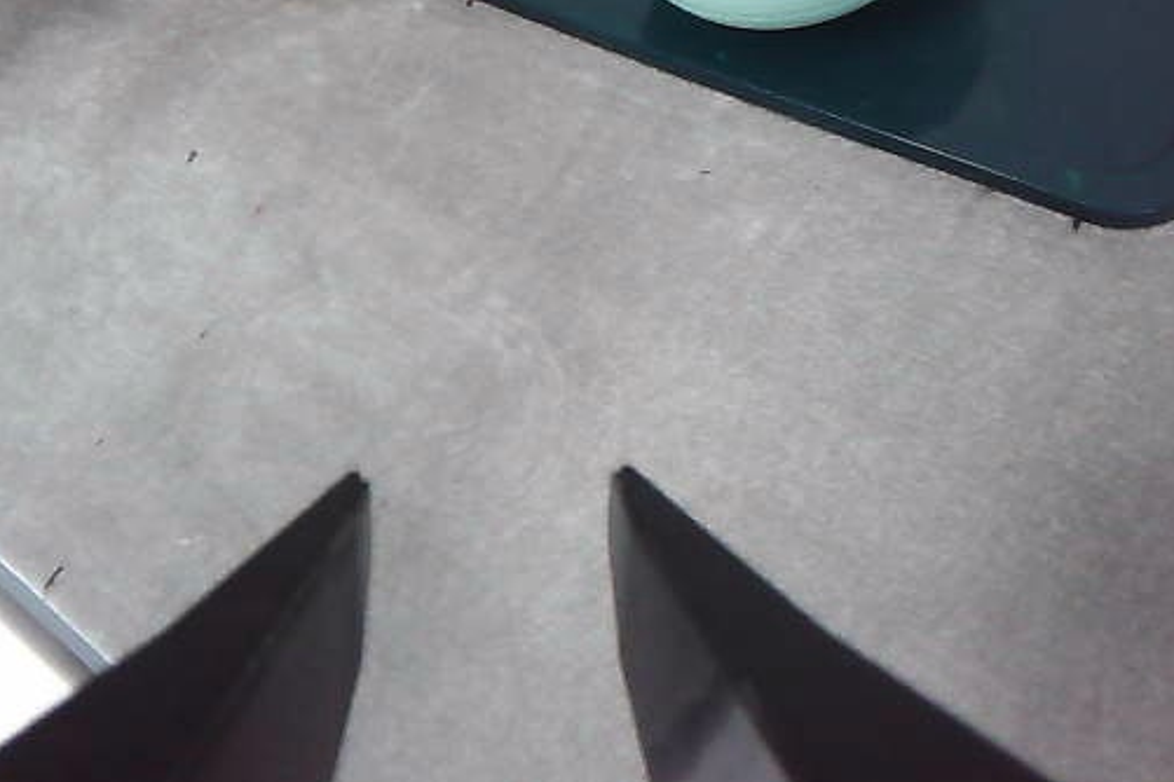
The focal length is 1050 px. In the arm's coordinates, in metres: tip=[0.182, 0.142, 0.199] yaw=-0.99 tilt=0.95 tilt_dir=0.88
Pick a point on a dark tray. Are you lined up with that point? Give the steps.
Dark tray: pixel (1041, 66)
Spot straight below the gripper: (742, 700)
Error right in the image ≈ 0.105 m
Error up in the image ≈ 0.168 m
Image right, in the arm's axes = (cos(yaw), sin(yaw)) = (cos(-0.99), sin(-0.99)) = (0.549, -0.836)
Image up, in the arm's axes = (-sin(yaw), cos(yaw)) = (0.836, 0.549)
Move = error right × image right + error up × image up = 0.105 × (0.549, -0.836) + 0.168 × (0.836, 0.549) = (0.198, 0.004) m
Goal = tip + move = (0.182, 0.142) + (0.198, 0.004) = (0.380, 0.146) m
Length of the move = √(0.198² + 0.004²) = 0.198 m
Lined up (within 0.02 m)? 0.198 ≥ 0.02, so no
